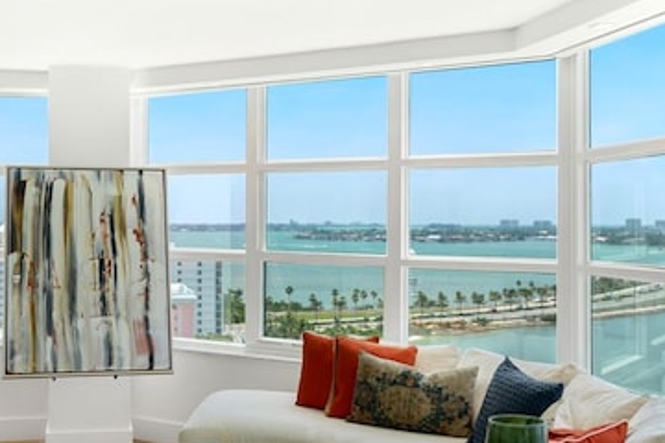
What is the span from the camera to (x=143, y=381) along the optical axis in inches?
224

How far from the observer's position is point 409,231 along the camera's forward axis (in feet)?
17.0

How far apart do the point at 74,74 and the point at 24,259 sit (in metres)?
1.28

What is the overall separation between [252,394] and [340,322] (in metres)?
0.90

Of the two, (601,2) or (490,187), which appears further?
(490,187)

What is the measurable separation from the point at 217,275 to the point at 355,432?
210 cm

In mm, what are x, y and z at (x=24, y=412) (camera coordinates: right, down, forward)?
(-2146, 1334, 5664)

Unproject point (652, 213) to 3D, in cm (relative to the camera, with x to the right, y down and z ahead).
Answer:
(152, -4, 410)

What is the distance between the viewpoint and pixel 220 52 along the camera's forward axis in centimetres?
518

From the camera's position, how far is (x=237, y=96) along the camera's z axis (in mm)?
5660

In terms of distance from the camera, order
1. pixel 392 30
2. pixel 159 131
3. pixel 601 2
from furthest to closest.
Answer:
pixel 159 131 > pixel 392 30 > pixel 601 2

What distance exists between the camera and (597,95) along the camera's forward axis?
454 cm

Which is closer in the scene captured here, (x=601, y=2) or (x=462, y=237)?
(x=601, y=2)

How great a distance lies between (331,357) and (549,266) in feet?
4.29

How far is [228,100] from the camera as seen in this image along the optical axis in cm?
569

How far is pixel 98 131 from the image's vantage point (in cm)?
536

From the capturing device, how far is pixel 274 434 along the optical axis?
3.97m

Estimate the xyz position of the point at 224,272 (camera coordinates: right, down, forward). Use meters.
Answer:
(-0.74, 0.35, 5.67)

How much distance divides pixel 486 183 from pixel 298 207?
124cm

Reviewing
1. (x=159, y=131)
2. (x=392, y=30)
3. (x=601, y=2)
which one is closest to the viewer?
(x=601, y=2)

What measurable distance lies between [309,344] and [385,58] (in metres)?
1.74

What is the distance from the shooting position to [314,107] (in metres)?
5.46

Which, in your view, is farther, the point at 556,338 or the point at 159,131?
the point at 159,131
